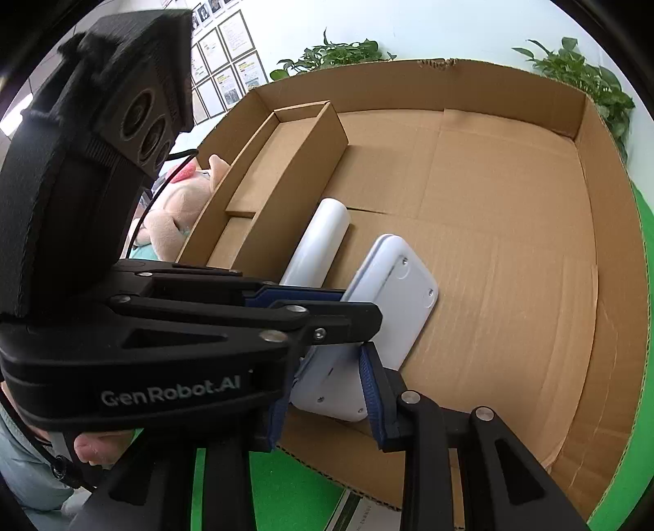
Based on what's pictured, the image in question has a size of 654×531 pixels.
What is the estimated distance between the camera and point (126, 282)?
0.076 meters

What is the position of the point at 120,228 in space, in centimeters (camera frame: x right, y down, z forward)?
(-9.1, -2.5, 8.1)

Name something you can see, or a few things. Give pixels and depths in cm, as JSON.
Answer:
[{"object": "plush pig", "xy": [180, 204], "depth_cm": 19.2}]

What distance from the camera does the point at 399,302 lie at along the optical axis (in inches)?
5.11

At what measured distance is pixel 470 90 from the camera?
6.72 inches

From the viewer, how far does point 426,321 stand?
155 millimetres

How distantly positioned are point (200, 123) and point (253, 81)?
2.611 ft

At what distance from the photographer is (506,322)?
0.131m

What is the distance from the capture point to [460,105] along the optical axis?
0.196 m

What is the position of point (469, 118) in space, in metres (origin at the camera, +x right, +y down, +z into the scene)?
(0.153, -0.178, 0.194)

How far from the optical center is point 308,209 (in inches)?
8.75

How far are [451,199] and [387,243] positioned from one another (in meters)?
0.101

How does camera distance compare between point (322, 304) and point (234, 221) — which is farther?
point (234, 221)

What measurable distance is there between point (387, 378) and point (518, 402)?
106mm

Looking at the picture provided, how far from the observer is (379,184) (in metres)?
0.211

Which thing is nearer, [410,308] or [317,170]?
[410,308]

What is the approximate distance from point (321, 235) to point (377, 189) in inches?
2.98

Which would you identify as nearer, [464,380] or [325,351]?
[325,351]
